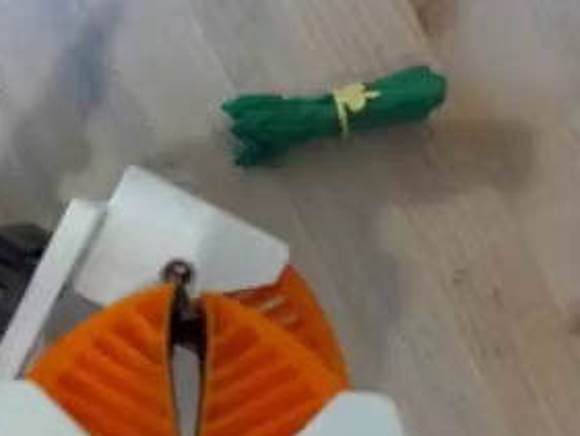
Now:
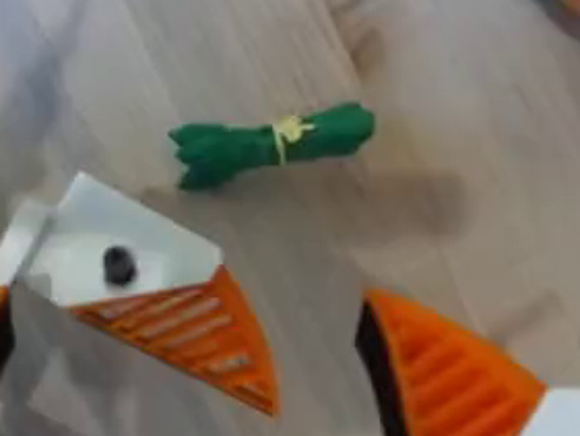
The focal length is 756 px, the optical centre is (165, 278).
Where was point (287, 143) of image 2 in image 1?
[351, 113]
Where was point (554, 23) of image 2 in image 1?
out of view
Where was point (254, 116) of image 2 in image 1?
[314, 83]
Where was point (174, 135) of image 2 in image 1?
[228, 108]
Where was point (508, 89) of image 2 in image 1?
out of view
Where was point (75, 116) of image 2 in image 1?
[122, 91]
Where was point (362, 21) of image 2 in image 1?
out of view
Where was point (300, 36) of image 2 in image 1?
out of view
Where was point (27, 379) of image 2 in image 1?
hidden
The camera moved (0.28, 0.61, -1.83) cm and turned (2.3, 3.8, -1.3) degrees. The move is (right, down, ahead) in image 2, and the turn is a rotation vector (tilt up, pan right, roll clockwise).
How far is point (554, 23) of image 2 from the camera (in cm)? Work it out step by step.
Match in image 1: out of view, so can't triangulate
Depth: about 38.0 cm
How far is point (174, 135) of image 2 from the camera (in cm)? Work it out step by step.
Match in image 1: (228, 108)
Lens distortion: small
Corrected for the turn = (228, 108) rotated by (-2.3, -3.8, 1.3) degrees = (181, 141)
Disparity in x = 181 - 174 = 7 px, too small to triangulate
Depth: about 38.8 cm
